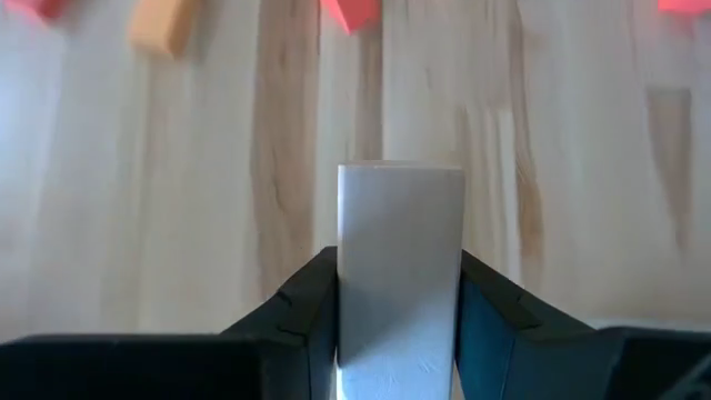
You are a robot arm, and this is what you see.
> Along the viewing direction, how far away is the tan block at pixel column 163, row 25? Roughly is fine. Don't use digits.
Twenty-four centimetres.
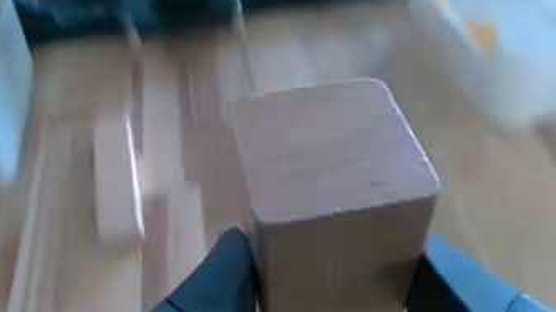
> Along the viewing direction, how far away is the tan block at pixel column 334, row 196? Roughly is fine. Don't use digits.
Eight centimetres.
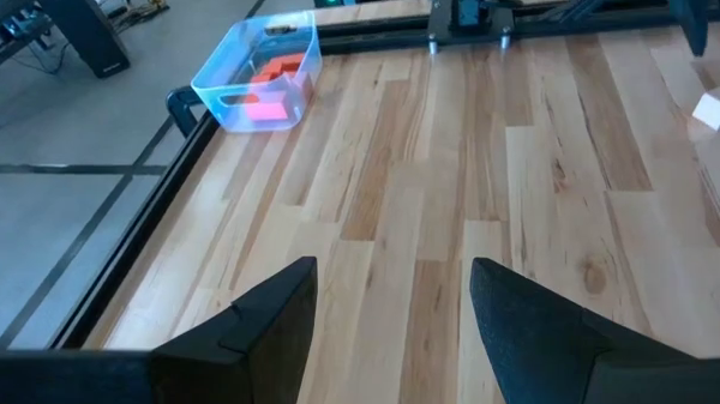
> Along the viewing direction, how far away is the point at column 94, row 89? Roughly is fine. Don't use digits.
Two hundred ninety-two centimetres.
